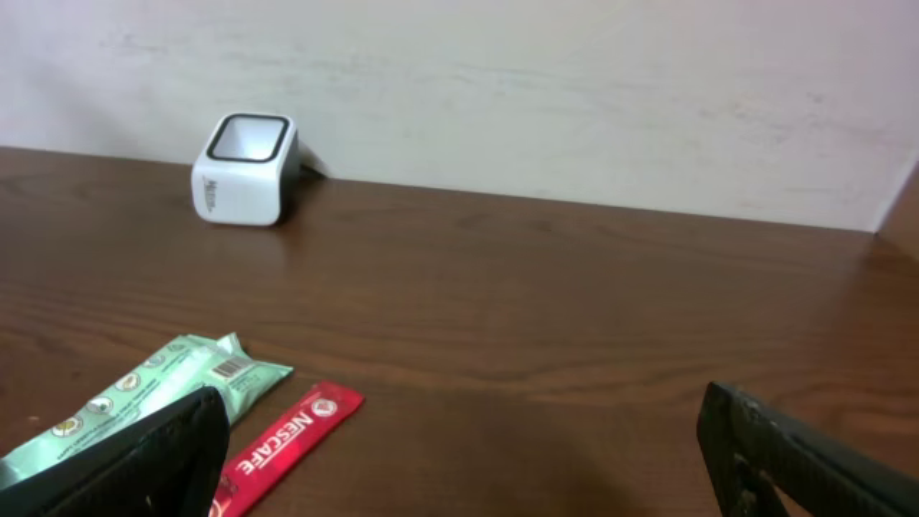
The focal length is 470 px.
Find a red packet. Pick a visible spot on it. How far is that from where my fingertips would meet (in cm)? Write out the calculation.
Where the fingertips would meet: pixel (454, 427), depth ≈ 9.5 cm
Red packet: pixel (253, 471), depth ≈ 24.6 cm
Ahead = object depth - fingertip depth = 24.6 - 9.5 = 15.1 cm
Right of the fingertips ≈ -10.7 cm
Down from the fingertips ≈ 8.0 cm
Total distance = sqrt(ahead^2 + right^2 + down^2) = sqrt(15.1^2 + (-10.7)^2 + 8.0^2) = 20.2 cm
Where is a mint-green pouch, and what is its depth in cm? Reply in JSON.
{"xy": [198, 361], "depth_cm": 29.1}
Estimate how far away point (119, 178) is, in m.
0.557
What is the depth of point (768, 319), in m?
0.423
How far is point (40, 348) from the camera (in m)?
0.320
